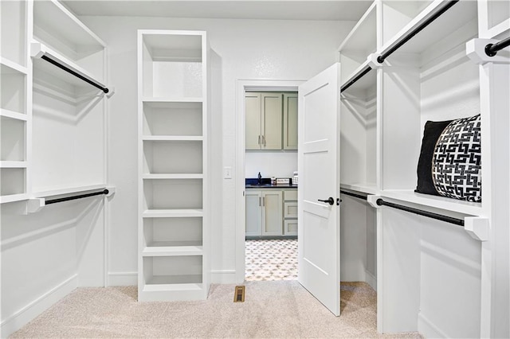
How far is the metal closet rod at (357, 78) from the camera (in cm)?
234.1
